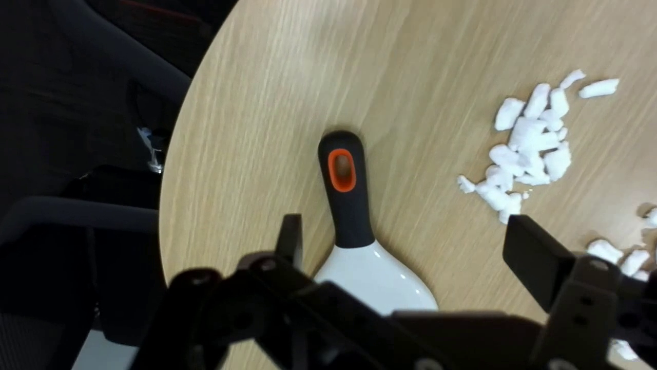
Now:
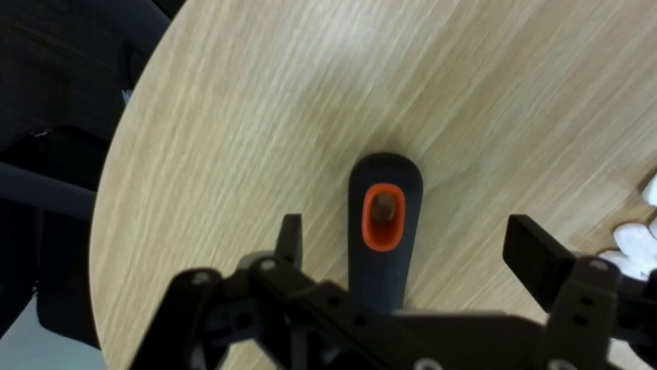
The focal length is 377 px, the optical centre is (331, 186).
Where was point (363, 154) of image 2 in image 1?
[324, 135]
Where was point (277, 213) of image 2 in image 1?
[280, 185]
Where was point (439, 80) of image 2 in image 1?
[357, 81]
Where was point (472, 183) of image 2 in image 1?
[395, 139]
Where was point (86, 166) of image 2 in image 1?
[125, 194]
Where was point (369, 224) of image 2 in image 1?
[335, 175]
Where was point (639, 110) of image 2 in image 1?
[477, 75]
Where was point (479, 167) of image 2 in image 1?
[396, 128]
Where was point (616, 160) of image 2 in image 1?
[475, 107]
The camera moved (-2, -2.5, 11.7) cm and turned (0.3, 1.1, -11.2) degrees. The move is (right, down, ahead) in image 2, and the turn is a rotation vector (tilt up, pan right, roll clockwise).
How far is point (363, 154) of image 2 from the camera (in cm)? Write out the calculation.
Match in image 1: (324, 135)
Lens distortion: small
Corrected for the turn = (324, 135) rotated by (-0.3, -1.1, 11.2) degrees = (327, 136)
Disparity in x = 327 - 363 = -36 px
Pixels from centre = 327 - 331 = -4 px
Depth = (focal length * move right - pixels from centre * move ahead) / disparity = (377 * (-2) - (-4) * 11.7) / (-36) = (-754 - (-46.8)) / (-36) = -707.2 / (-36) = 19.6 cm
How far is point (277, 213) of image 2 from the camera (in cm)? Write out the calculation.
Match in image 1: (280, 185)
Lens distortion: small
Corrected for the turn = (280, 185) rotated by (-0.3, -1.1, 11.2) degrees = (274, 176)
Disparity in y = 176 - 213 = -37 px
Pixels from centre = 176 - 186 = -10 px
Depth = (focal length * move down - pixels from centre * move ahead) / disparity = (377 * (-2.5) - (-10) * 11.7) / (-37) = (-942.5 - (-117)) / (-37) = -825.5 / (-37) = 22.3 cm
